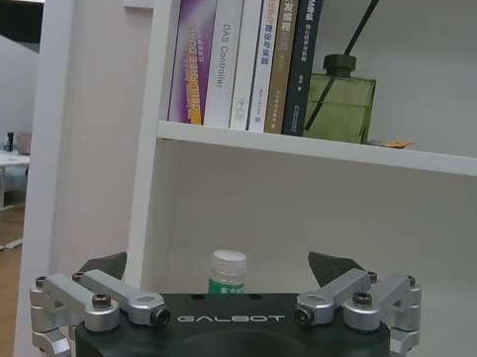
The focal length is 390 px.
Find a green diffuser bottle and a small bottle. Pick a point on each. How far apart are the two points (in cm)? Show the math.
Green diffuser bottle: at (340, 98), depth ≈ 50.4 cm
Small bottle: at (227, 274), depth ≈ 43.7 cm
Difference across the image ≈ 26.0 cm
Depth difference = 50.4 − 43.7 = 6.7 cm
Total distance = √(difference across the image² + depth difference²) = √(26.0² + 6.7²) = 26.8 cm
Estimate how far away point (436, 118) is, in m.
0.616
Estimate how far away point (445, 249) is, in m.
0.632
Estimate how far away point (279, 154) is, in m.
0.644
